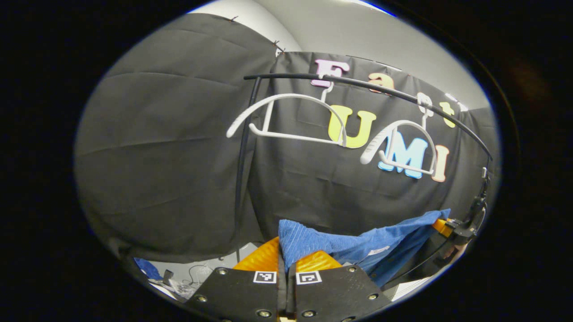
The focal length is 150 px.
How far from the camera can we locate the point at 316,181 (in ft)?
1.548

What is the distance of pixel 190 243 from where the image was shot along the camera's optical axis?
0.397m

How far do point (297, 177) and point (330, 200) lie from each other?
0.485 feet

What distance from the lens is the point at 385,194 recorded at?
0.381 m

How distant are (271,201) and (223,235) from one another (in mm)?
298

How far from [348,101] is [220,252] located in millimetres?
1003

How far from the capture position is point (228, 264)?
464 mm

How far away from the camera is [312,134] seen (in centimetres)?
61.1

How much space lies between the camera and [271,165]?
527mm

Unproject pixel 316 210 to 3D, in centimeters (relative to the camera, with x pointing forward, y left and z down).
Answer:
(47.5, -10.9, 19.1)

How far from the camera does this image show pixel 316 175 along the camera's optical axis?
47.1 centimetres

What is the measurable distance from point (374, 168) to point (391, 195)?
0.125 meters

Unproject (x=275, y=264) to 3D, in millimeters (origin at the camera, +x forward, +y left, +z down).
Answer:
(76, 7, 81)

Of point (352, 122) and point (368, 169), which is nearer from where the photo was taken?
point (368, 169)

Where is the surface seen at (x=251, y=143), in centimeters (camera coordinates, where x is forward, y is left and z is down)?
(54.1, 13.5, -8.6)

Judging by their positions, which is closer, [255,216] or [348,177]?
[348,177]

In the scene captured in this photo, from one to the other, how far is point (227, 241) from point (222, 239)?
0.036m

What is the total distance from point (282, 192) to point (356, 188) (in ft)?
0.853

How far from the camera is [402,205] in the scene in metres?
0.357

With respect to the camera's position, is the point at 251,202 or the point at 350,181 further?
the point at 251,202

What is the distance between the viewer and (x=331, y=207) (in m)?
0.454
